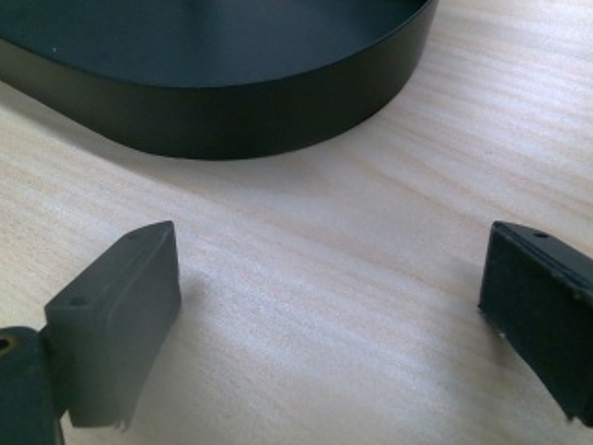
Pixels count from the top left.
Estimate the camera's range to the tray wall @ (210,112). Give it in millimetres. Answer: about 106 millimetres
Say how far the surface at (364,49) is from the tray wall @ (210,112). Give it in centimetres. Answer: about 4.3 centimetres
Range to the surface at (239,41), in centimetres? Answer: about 14.7 centimetres
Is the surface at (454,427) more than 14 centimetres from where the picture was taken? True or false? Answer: false
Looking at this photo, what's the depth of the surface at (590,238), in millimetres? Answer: about 108 millimetres
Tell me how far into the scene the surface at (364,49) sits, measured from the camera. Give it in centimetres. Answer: about 10.4 centimetres
